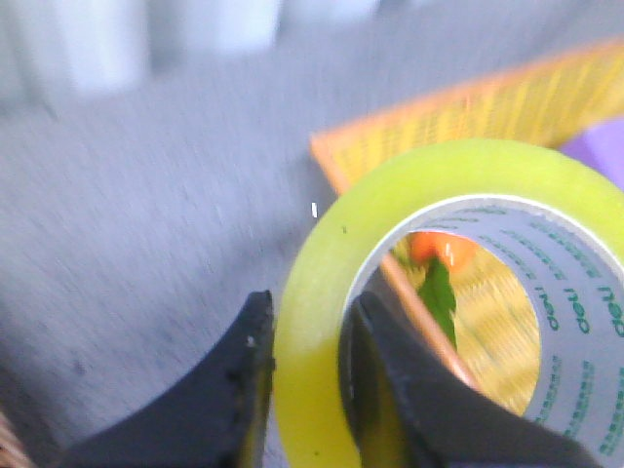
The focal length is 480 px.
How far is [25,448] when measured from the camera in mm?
267

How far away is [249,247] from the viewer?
14.09 inches

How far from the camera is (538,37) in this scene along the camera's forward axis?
57.3cm

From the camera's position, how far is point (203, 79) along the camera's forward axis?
0.420 m

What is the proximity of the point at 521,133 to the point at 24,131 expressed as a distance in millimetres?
407

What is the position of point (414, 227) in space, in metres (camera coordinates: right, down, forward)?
(0.025, 0.003, 0.116)

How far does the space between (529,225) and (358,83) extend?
35.6 centimetres

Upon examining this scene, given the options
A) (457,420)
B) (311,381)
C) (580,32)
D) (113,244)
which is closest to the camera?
(457,420)

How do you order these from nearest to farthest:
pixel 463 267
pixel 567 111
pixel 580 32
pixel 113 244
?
pixel 113 244 → pixel 463 267 → pixel 567 111 → pixel 580 32

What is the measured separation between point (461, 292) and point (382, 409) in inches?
12.35

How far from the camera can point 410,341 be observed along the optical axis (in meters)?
0.093

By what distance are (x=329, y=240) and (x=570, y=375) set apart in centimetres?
9.1

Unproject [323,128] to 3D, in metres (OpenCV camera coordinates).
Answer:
(0.009, -0.076, 0.425)

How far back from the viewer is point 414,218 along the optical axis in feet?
0.381

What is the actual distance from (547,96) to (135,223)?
0.356 meters

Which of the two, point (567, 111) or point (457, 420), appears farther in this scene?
point (567, 111)

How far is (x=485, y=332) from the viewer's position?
366 mm

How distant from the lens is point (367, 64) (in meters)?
0.475

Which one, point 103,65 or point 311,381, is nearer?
point 311,381

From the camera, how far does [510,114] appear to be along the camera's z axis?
412 millimetres

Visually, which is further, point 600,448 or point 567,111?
point 567,111

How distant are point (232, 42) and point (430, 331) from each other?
31.5 centimetres

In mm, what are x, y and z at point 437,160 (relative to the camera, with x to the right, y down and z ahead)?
(30, -13, 118)
